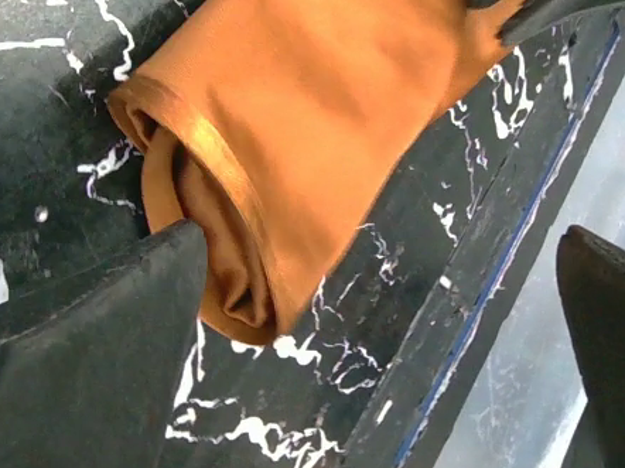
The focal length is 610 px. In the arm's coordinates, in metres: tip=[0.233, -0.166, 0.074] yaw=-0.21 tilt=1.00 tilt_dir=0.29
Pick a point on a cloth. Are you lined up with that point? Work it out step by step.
Cloth: pixel (334, 47)
Where the gripper would land, going straight down: (278, 190)
Error right in the picture ≈ 0.033 m
Error up in the picture ≈ 0.031 m
Picture right, in the arm's axes = (cos(yaw), sin(yaw)) = (cos(-0.21), sin(-0.21)) = (0.978, -0.208)
Picture up, in the arm's axes = (-sin(yaw), cos(yaw)) = (0.208, 0.978)
Move = error right × picture right + error up × picture up = 0.033 × (0.978, -0.208) + 0.031 × (0.208, 0.978) = (0.039, 0.023) m
New position = tip + move = (0.233, -0.166) + (0.039, 0.023) = (0.272, -0.143) m
Length of the move = √(0.039² + 0.023²) = 0.045 m
Lined up (within 0.02 m)? 0.045 ≥ 0.02, so no
